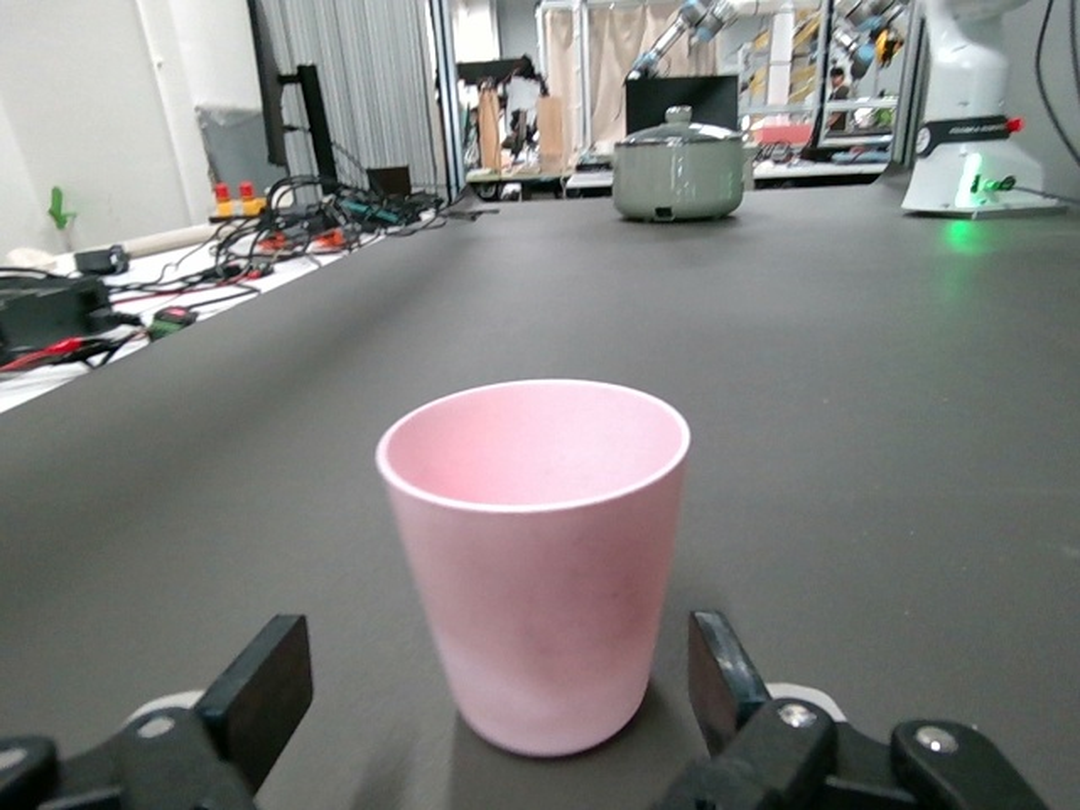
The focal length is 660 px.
(1) How far does the pink cup seen at (534, 490) sit from the white pot seen at (680, 167)? (Unit: centimetres) Round it. Write numbers in words.
Solution: one hundred seven centimetres
(2) What would a ruler say the pink cup is, lengthwise? (Unit: centimetres) Round it. Write numbers in words.
Solution: ten centimetres
(3) Judging by the image, how wide do you think the white pot is? (Unit: centimetres) Round it. Write numbers in words.
Solution: twenty-three centimetres
(4) Set the gripper width for the pink cup: how wide is it? (Unit: centimetres) Round it. Write numbers in words.
Solution: six centimetres
(5) What is the distance between the camera and the white pot? (Unit: centimetres) Round it. Write numbers in words.
Solution: one hundred fourteen centimetres
